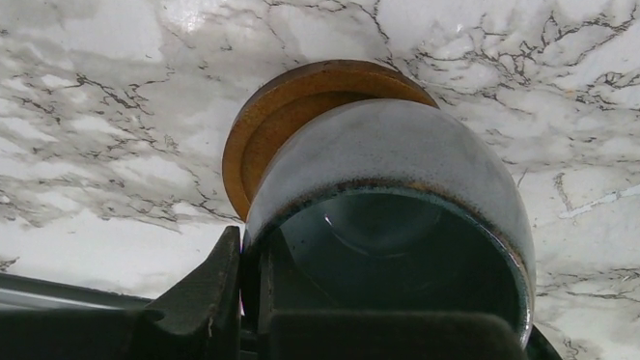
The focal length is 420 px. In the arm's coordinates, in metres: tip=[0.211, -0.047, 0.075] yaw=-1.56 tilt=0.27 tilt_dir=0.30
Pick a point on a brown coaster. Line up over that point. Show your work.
Brown coaster: at (330, 84)
Going straight down, the gripper lands at: (268, 154)
Gap right in the image: about 0.026 m
Gap up in the image: about 0.037 m
Image right, in the arm's axes = (cos(yaw), sin(yaw)) = (cos(-1.56), sin(-1.56)) = (0.011, -1.000)
Image up, in the arm's axes = (-sin(yaw), cos(yaw)) = (1.000, 0.011)
Move = gap right * image right + gap up * image up = 0.026 * (0.011, -1.000) + 0.037 * (1.000, 0.011) = (0.037, -0.026) m
Goal = tip + move = (0.211, -0.047) + (0.037, -0.026) = (0.248, -0.073) m
Length of the move = sqrt(0.037^2 + (-0.026)^2) = 0.045 m
Lined up before the move (within 0.02 m)? 0.045 >= 0.02, so no
